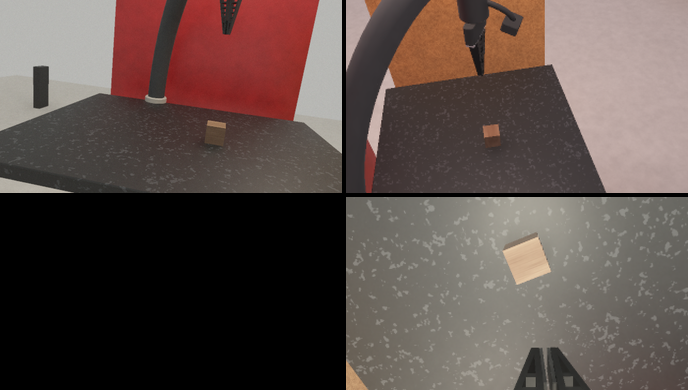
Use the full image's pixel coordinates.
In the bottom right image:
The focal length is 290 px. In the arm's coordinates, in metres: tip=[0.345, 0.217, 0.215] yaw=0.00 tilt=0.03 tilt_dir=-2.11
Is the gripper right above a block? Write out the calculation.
Block: pixel (526, 258)
Going straight down, the gripper lands at: (535, 263)
Gap right in the picture ~ -0.011 m
Gap up in the picture ~ 0.007 m
Picture right, in the arm's axes = (cos(yaw), sin(yaw)) = (cos(0.00), sin(0.00)) = (1.000, 0.000)
Picture up, in the arm's axes = (-sin(yaw), cos(yaw)) = (0.000, 1.000)
Move = gap right * picture right + gap up * picture up = -0.011 * (1.000, 0.000) + 0.007 * (0.000, 1.000) = (-0.011, 0.007) m
Target = tip + move = (0.345, 0.217) + (-0.011, 0.007) = (0.334, 0.224) m
Length of the move = sqrt((-0.011)**2 + 0.007**2) = 0.013 m
Lined up (within 0.02 m)? 0.013 < 0.02, so yes
